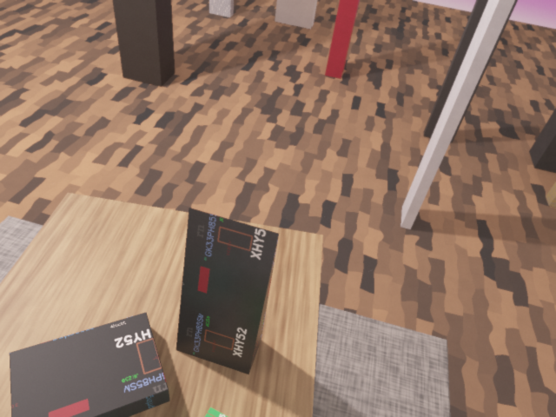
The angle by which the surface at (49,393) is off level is 0°.
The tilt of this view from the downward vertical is 48°.
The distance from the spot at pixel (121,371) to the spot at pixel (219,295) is 5 in.
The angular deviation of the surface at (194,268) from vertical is 14°.
